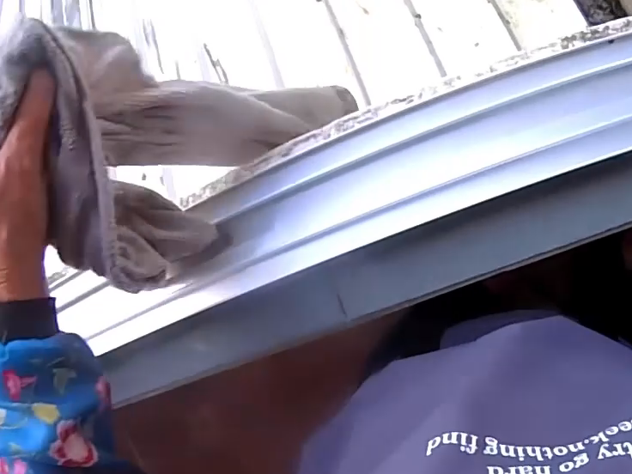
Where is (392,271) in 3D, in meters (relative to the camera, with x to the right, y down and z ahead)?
(0.058, 0.026, 0.399)

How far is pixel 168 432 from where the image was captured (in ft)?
4.82

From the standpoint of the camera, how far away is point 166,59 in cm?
169.9

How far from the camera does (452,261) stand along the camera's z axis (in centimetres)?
38.5

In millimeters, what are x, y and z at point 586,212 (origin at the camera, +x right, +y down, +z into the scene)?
(196, -24, 352)

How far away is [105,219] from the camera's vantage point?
0.30 metres

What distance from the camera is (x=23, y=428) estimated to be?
0.851 ft

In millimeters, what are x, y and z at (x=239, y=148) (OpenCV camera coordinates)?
(-62, -73, 429)

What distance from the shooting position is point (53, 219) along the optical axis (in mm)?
297

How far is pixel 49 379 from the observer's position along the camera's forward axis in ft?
0.91

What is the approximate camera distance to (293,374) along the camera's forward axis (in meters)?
1.33

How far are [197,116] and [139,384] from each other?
257mm

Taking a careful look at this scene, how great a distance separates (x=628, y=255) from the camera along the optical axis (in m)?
0.96
